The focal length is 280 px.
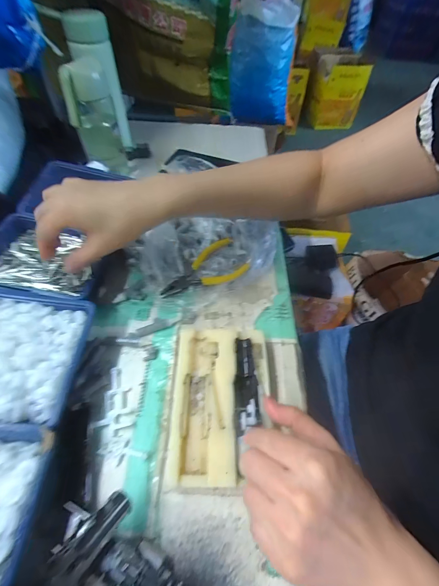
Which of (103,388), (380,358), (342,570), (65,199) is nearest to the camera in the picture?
(342,570)

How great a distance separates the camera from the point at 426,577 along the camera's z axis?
15.2 centimetres

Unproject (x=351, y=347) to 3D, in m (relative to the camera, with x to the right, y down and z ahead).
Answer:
(0.185, 0.076, 0.388)

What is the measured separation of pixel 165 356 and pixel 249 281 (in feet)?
0.461

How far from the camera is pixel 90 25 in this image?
1.281 ft

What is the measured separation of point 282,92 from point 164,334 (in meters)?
2.201

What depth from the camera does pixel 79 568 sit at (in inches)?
7.07

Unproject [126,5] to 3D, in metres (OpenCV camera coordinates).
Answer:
(-0.190, -0.590, 0.565)

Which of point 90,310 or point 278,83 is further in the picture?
point 278,83

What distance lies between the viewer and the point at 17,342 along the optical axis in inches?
9.52

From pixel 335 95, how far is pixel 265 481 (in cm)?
263.4

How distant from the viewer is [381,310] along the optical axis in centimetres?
68.1

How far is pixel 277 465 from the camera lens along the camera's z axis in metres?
0.171

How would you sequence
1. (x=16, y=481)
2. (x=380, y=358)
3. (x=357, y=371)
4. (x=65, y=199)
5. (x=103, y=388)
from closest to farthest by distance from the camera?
(x=16, y=481) < (x=65, y=199) < (x=103, y=388) < (x=380, y=358) < (x=357, y=371)

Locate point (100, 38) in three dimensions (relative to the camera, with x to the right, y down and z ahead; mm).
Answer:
(-172, -367, 398)

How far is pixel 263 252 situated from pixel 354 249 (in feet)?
1.882

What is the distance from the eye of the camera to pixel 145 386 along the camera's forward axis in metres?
0.275

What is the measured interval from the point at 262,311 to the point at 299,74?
8.060 ft

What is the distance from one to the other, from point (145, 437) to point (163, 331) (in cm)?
10.6

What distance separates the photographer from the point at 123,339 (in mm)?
297

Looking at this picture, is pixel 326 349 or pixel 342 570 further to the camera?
pixel 326 349

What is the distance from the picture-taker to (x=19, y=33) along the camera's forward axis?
1.067 feet

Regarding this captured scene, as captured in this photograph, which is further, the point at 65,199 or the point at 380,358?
the point at 380,358
